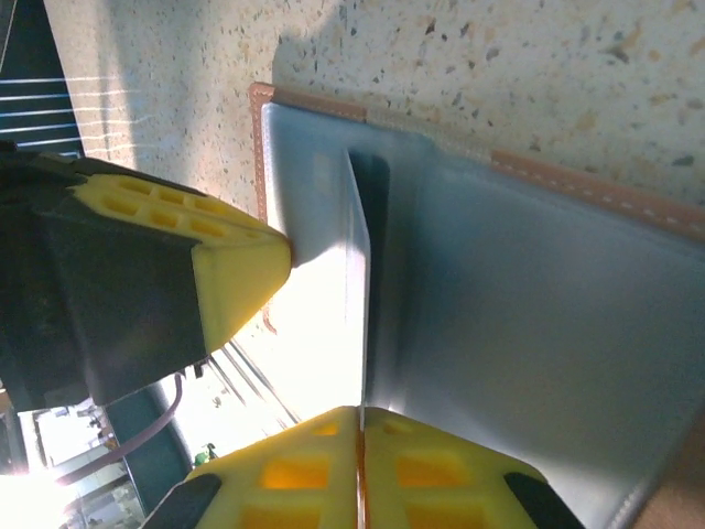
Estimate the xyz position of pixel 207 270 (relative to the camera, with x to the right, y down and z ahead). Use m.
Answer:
(-0.039, 0.000, 0.114)

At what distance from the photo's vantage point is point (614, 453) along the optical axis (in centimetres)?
8.6

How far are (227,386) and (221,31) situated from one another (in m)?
0.232

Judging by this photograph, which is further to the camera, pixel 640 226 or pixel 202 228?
pixel 202 228

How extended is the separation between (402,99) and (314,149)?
0.136ft

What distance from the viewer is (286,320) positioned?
0.625 feet

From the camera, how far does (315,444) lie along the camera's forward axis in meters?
0.073

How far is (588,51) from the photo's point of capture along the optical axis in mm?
69

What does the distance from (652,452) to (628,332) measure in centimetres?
2.4

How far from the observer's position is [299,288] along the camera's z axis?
0.562ft

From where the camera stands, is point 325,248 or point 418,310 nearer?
point 418,310

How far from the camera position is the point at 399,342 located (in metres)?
0.129

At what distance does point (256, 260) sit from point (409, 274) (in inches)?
1.81

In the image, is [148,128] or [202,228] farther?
[148,128]

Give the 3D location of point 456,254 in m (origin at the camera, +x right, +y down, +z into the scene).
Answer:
(0.024, -0.004, 0.101)

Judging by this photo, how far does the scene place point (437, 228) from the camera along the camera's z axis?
10.4 cm

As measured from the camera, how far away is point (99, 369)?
0.116 m
